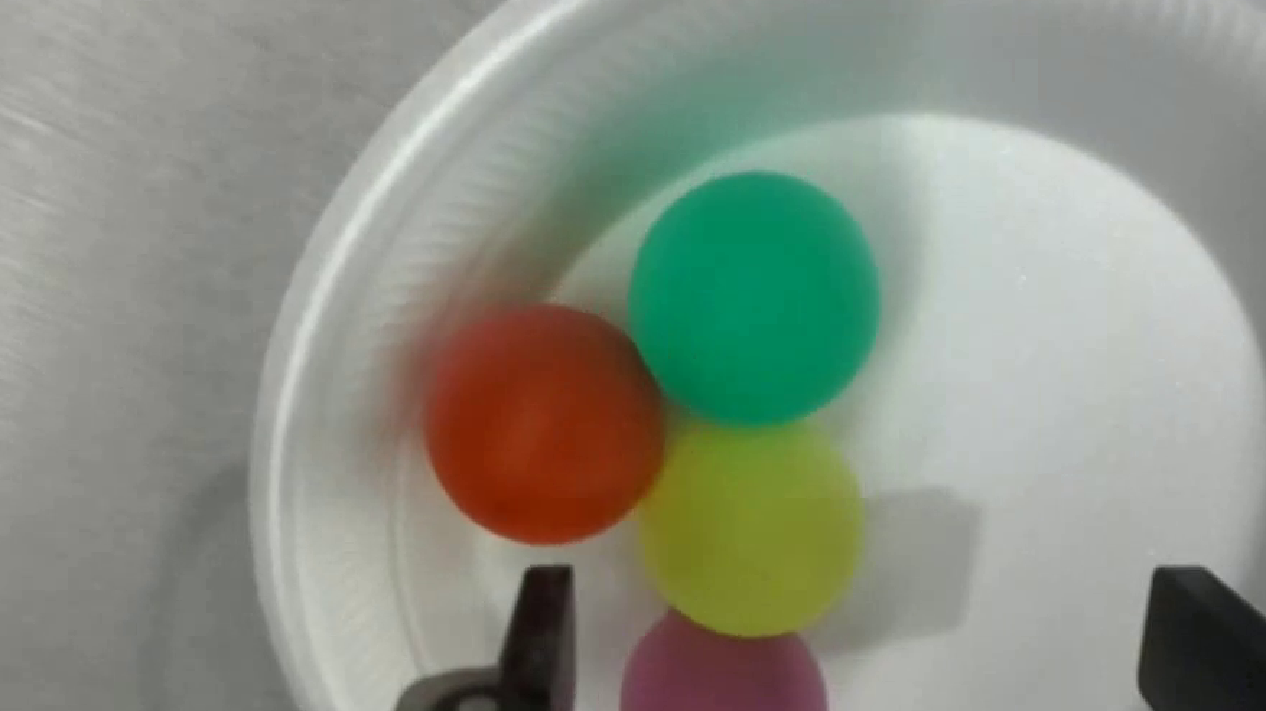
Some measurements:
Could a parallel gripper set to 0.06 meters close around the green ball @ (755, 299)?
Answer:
yes
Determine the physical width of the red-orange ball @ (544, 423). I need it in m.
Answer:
The red-orange ball @ (544, 423) has a width of 0.036 meters.
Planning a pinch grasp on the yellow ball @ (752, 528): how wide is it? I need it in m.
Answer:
To fit around the yellow ball @ (752, 528), the fingers should spread 0.037 meters.
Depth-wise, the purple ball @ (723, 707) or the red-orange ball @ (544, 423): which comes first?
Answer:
Measured from the camera, the closer of the purple ball @ (723, 707) and the red-orange ball @ (544, 423) is the red-orange ball.
